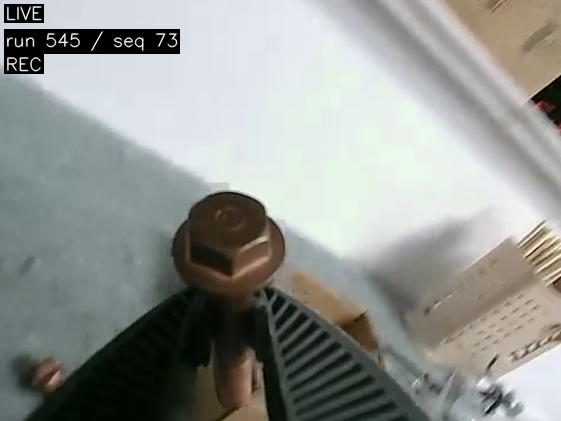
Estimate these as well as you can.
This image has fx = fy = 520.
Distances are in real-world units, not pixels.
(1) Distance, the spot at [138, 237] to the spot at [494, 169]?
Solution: about 0.399 metres
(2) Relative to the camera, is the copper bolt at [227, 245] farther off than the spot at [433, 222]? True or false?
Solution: false
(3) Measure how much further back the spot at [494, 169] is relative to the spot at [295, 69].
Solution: about 0.111 metres
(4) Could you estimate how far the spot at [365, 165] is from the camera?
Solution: about 0.560 metres
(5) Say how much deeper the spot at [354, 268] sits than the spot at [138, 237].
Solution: about 0.260 metres
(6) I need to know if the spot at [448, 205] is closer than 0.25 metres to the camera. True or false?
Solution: false
